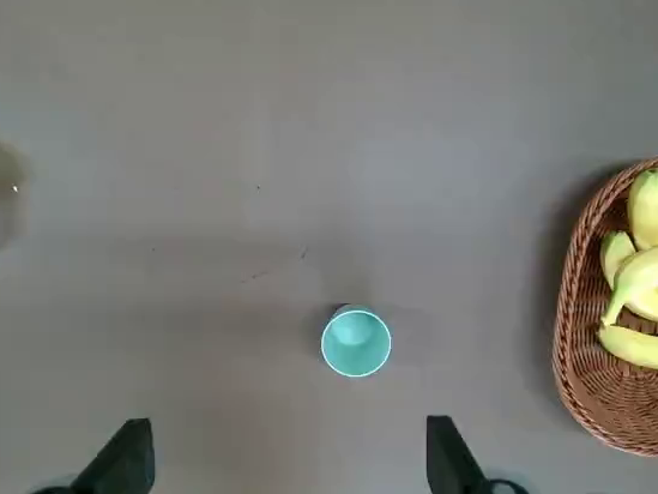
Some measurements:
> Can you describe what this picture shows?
A small teal cup sits on a grey surface, with a brown woven basket of yellow-green bananas at the right edge and two dark gripper fingers at the bottom.
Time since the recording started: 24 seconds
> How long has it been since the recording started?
24 seconds
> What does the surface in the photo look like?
It is a plain, smooth grey surface with a few small dark marks.
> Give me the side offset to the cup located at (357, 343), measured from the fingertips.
right by 5.5 cm
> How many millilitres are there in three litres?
There are 3,000 millilitres in three litres.
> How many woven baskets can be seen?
There is one woven basket.
